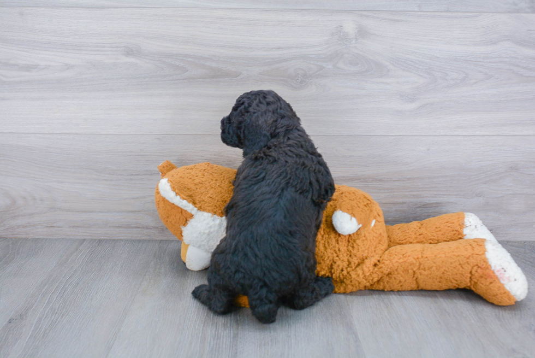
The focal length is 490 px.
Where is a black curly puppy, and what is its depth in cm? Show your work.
Location: (269, 212)
Edge pixels: (264, 322), (275, 94)
Size in the image = √((275 − 264)² + (322 − 94)²) = 228 px
Actual size ≈ 30.5 cm
Distance from the camera = focal length × actual size ÷ size in the image = 490 × 30.5 ÷ 228 = 65.5 cm
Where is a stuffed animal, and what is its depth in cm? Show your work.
Location: (352, 240)
Edge pixels: (155, 199), (524, 275)
Size in the image = √((524 − 155)² + (275 − 199)²) = 377 px
Actual size ≈ 55.8 cm
Distance from the camera = focal length × actual size ÷ size in the image = 490 × 55.8 ÷ 377 = 72.5 cm
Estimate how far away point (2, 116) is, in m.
0.841
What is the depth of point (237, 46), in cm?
80.3
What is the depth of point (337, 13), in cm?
79.2
